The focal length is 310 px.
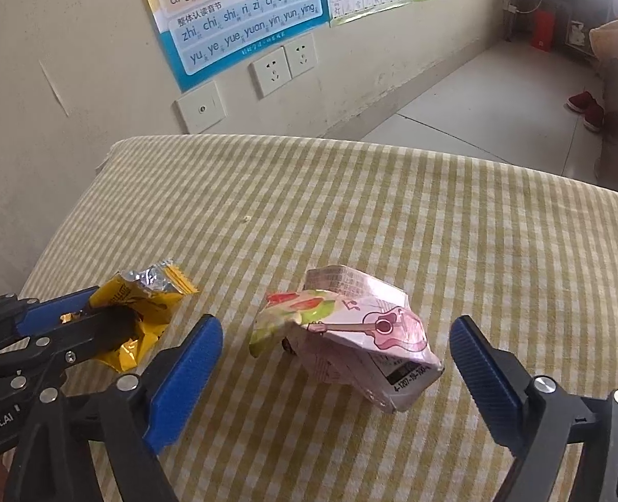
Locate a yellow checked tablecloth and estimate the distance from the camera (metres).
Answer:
[387,208], 0.177 metres

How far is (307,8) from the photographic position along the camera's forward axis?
54.5cm

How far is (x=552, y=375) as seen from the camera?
0.342ft

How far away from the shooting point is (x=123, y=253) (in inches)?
7.85

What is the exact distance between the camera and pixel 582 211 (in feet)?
0.47

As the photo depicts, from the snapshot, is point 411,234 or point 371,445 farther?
point 411,234

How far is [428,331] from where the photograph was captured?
0.434ft

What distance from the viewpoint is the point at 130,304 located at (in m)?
0.12

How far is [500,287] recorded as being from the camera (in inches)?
5.33

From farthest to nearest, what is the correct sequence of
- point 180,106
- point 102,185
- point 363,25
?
point 363,25, point 180,106, point 102,185

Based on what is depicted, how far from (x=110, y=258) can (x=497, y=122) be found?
45.24 inches

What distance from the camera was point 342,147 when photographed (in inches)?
8.34

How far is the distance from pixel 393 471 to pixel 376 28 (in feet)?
3.13

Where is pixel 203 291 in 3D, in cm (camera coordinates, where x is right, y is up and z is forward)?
(-6.0, -2.3, 16.9)

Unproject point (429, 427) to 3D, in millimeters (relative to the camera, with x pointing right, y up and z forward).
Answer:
(48, -74, 109)

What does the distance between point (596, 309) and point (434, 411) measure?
105 millimetres

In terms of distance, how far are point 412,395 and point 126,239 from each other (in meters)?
0.21

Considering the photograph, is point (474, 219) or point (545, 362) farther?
point (474, 219)
